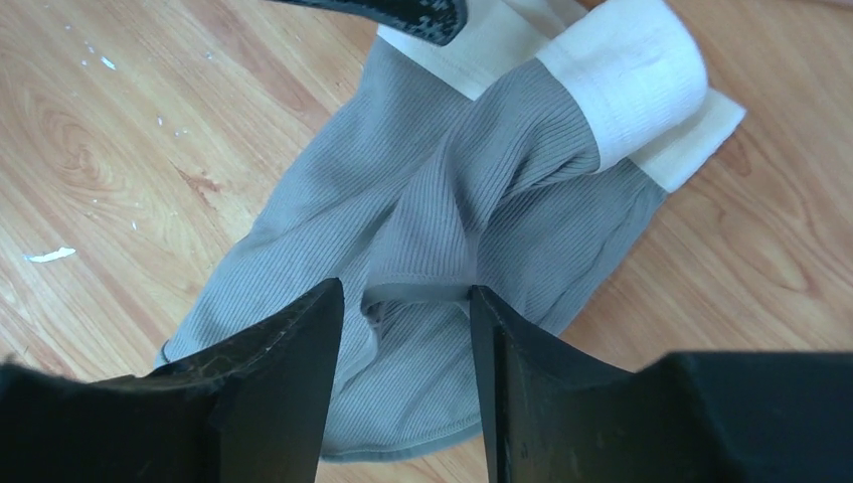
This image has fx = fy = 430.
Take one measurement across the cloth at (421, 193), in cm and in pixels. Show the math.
Actual size ≈ 13.0 cm
Opposite edges: (333, 118), (571, 319)
Size in the image = √((571 − 333)² + (319 − 118)²) = 312 px
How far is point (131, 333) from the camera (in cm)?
22.6
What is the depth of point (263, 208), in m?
0.204
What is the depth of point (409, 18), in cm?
11.7
